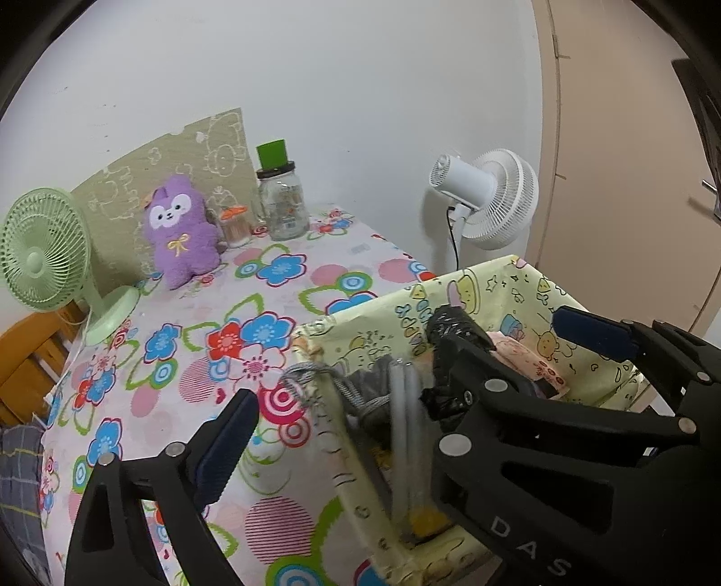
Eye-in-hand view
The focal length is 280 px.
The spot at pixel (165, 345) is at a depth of 32 centimetres.
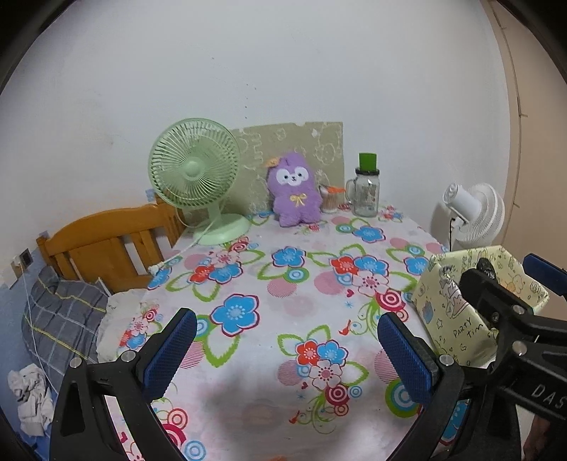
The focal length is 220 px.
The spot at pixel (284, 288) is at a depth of 38 centimetres.
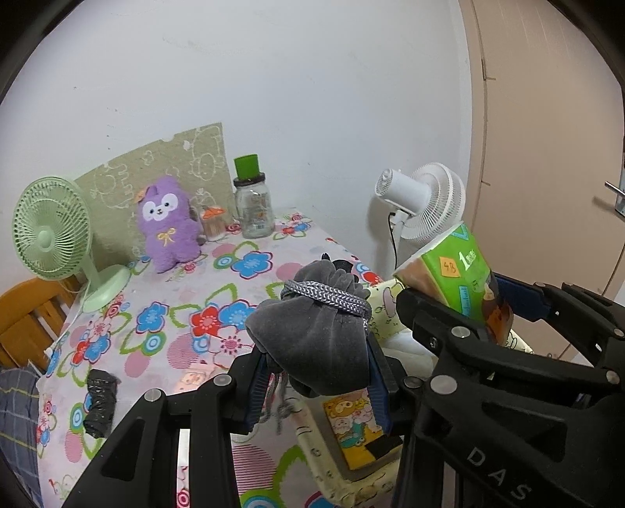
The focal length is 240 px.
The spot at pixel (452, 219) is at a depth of 58 centimetres.
